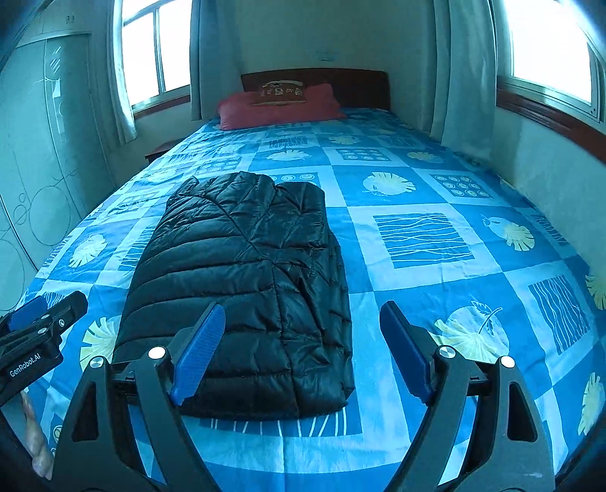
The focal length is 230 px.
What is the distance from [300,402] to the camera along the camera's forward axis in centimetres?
13.1

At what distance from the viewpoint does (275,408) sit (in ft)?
0.424

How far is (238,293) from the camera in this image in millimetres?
194

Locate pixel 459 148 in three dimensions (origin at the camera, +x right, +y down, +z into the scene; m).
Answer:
(0.558, -0.348, 0.640)

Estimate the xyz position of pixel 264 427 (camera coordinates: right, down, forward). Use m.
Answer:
(-0.033, 0.157, 0.156)

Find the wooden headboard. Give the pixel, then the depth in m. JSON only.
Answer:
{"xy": [360, 88], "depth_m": 1.474}

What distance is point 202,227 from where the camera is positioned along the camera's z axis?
0.899 feet

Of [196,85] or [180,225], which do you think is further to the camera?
[196,85]

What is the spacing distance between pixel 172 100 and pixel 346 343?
2299mm

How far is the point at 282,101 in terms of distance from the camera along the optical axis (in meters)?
1.289

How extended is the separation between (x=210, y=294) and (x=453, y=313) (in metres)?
0.288

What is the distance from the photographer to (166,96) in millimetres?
1589

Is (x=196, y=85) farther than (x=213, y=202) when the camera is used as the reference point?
Yes

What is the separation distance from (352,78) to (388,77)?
298 millimetres

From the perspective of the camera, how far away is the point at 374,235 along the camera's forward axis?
0.383m

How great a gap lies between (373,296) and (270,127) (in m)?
1.204

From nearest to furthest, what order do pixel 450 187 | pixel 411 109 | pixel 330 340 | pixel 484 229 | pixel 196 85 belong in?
pixel 330 340 → pixel 484 229 → pixel 450 187 → pixel 411 109 → pixel 196 85

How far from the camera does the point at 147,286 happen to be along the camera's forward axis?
224 mm
